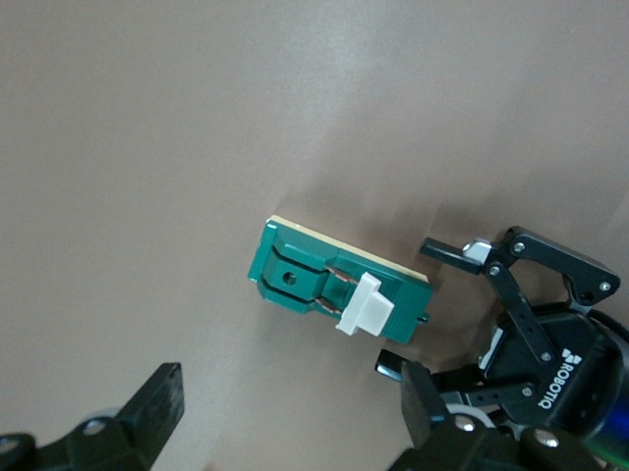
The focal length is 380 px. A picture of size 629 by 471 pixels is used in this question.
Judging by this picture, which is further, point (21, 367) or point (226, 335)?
point (21, 367)

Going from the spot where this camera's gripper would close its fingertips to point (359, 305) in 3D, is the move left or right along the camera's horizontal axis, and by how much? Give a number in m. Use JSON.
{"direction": "right", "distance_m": 0.036}

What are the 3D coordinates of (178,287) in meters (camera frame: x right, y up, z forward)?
(-0.106, -0.038, 0.290)

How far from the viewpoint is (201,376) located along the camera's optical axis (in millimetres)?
307

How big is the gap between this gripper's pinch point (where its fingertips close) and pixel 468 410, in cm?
11.5

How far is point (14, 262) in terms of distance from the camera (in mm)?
302

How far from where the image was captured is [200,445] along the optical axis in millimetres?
324

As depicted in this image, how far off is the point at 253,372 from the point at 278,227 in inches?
5.08

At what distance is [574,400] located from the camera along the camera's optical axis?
0.213 m

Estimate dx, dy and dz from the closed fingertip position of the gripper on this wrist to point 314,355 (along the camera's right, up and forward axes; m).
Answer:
(0.009, -0.031, 0.127)

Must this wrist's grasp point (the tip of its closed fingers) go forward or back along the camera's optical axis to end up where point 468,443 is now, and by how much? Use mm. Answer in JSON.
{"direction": "back", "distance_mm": 68}

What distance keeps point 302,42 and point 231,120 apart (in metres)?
0.068

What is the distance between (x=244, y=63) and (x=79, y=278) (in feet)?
0.687

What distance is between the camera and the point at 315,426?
0.307 meters

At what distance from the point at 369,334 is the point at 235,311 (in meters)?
0.102

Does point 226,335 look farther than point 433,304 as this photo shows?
Yes

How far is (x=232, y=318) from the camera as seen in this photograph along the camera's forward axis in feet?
0.956

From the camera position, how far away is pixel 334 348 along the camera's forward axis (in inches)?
11.33

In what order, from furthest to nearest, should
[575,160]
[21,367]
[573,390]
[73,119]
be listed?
[21,367]
[73,119]
[575,160]
[573,390]

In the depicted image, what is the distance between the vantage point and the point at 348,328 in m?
0.230

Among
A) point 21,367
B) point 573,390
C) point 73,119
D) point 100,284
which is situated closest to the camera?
point 573,390

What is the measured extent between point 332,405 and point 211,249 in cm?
15.5

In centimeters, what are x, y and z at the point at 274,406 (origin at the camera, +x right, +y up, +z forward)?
(-3.4, -13.7, 30.6)

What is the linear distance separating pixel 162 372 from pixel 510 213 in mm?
225

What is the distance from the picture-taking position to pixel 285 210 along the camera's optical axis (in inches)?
10.49

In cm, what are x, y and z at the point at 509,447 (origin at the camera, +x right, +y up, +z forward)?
(5.1, -5.6, 10.1)
